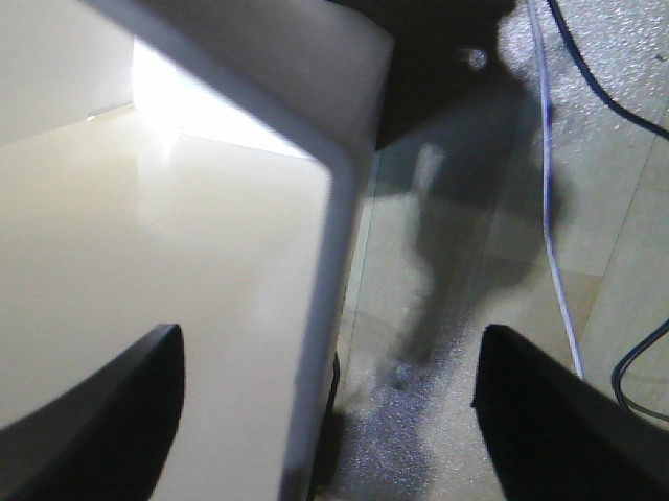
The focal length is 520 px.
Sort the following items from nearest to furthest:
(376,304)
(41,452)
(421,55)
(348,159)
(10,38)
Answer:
1. (41,452)
2. (348,159)
3. (10,38)
4. (421,55)
5. (376,304)

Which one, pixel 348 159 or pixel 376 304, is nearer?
pixel 348 159

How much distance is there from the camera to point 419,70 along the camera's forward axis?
0.580 m

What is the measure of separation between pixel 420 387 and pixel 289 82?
621 mm

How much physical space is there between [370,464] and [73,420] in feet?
2.715

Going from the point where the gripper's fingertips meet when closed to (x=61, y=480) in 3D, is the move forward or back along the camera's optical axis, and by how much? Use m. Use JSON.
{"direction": "back", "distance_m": 0.055}

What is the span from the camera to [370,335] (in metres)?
0.716

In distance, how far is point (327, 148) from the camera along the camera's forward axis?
153mm

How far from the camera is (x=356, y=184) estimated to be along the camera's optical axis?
0.152 metres

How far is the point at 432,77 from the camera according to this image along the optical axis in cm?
57.9

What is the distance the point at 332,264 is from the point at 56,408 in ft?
0.288

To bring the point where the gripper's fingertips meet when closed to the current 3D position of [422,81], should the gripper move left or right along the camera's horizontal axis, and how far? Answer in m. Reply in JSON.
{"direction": "right", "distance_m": 0.098}

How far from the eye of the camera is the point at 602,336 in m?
0.640

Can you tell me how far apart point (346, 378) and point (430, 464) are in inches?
7.48

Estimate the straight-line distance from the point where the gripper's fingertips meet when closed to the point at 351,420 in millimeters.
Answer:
720

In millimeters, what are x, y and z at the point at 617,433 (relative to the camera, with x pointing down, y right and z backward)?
(29, 41, -75)

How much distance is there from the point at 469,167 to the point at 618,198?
0.165 m

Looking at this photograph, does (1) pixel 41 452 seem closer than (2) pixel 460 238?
Yes

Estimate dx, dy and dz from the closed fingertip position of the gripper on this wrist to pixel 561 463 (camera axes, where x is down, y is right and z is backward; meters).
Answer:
(0.006, 0.036, 0.038)

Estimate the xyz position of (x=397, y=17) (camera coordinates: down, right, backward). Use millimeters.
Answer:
(-233, 67, -560)

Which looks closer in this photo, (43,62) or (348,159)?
(348,159)

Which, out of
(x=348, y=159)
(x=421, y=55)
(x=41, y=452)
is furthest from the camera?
(x=421, y=55)

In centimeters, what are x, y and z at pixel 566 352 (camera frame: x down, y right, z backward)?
(12.0, 23.2, -52.4)

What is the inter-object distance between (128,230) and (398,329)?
427 mm

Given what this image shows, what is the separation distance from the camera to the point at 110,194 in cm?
40.6

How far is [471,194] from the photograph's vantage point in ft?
2.004

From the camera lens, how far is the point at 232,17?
205 millimetres
